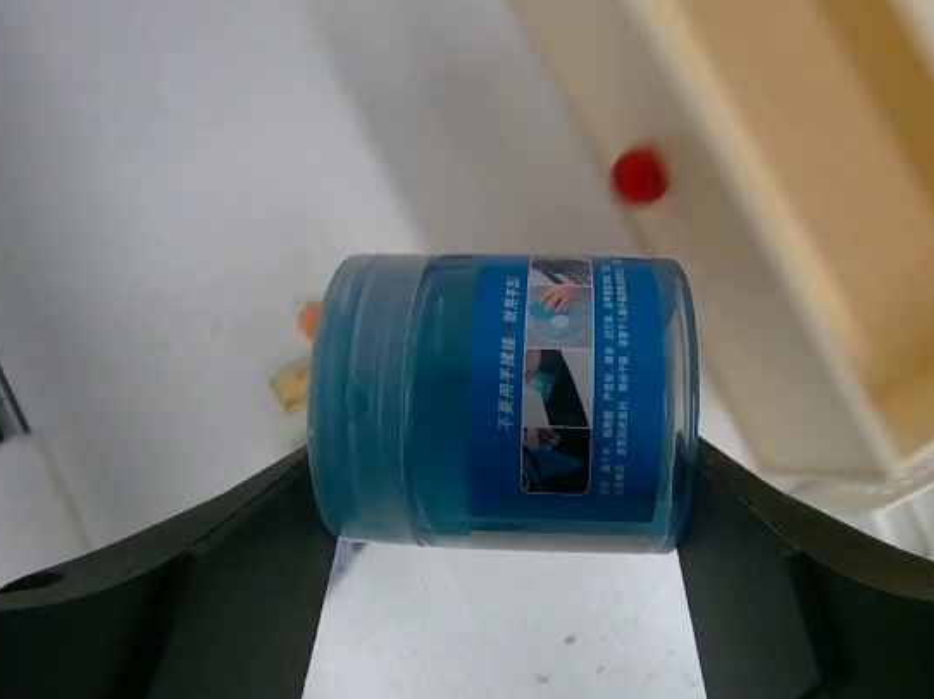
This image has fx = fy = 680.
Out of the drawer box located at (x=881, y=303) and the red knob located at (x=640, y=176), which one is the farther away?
The drawer box

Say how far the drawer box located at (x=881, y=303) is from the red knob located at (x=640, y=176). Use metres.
0.12m

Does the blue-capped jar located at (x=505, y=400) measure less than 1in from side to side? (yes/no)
No

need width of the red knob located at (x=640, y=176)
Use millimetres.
17mm

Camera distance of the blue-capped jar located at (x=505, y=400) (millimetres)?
118mm

